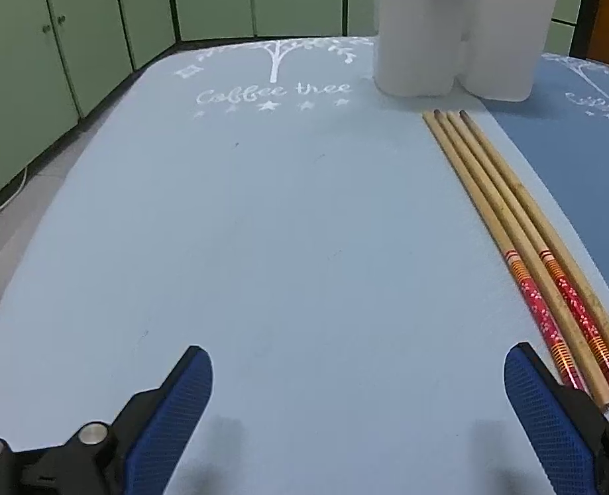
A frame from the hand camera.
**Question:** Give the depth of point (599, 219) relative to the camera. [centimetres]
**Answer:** About 19.6 centimetres.

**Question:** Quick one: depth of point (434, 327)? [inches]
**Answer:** It's about 6.3 inches away.

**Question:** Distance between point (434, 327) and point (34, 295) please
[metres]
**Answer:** Around 0.206 metres.

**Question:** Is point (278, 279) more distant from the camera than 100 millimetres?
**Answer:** yes

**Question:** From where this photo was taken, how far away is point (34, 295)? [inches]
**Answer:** About 7.4 inches from the camera.

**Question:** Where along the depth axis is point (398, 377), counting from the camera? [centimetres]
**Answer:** Close to 14.7 centimetres.

